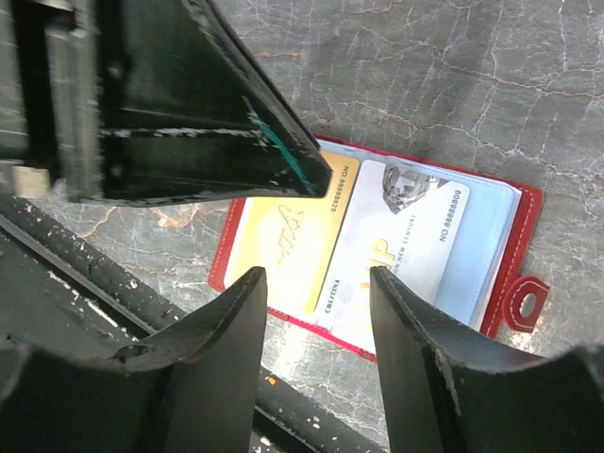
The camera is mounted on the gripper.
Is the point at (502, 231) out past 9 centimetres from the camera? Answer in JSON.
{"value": true}

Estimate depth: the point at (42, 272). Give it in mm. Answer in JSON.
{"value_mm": 320}

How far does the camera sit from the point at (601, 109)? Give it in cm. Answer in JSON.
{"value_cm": 17.3}

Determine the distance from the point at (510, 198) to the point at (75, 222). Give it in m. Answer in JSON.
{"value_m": 0.292}

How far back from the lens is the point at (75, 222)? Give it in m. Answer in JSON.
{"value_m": 0.310}

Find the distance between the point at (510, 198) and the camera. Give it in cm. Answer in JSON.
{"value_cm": 17.8}

